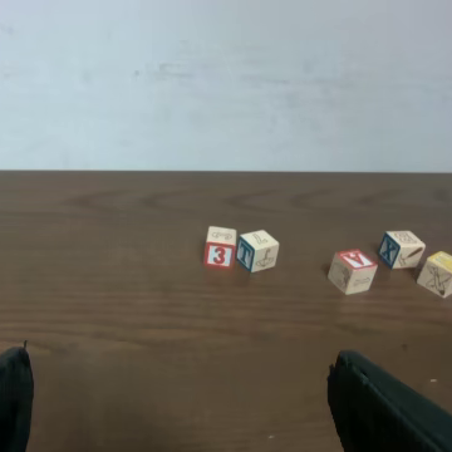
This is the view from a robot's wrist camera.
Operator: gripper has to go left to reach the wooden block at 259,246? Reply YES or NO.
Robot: NO
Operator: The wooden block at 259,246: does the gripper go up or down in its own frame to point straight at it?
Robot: down
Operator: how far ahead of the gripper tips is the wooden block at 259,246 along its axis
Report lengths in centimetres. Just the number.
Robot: 28.1
